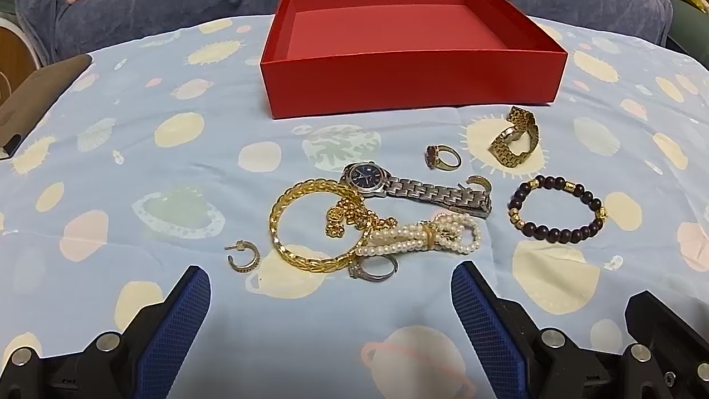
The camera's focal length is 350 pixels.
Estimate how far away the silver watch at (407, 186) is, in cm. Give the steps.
Real size ≈ 9.1 cm
Edges: (342, 175), (490, 200)
Size in the image = sqrt((490 - 342)^2 + (200 - 175)^2) = 150 px
Distance from the camera = focal length * real size / size in the image = 350 * 9.1 / 150 = 21.2 cm
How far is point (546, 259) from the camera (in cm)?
16.0
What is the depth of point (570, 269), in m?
0.153
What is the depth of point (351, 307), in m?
0.157
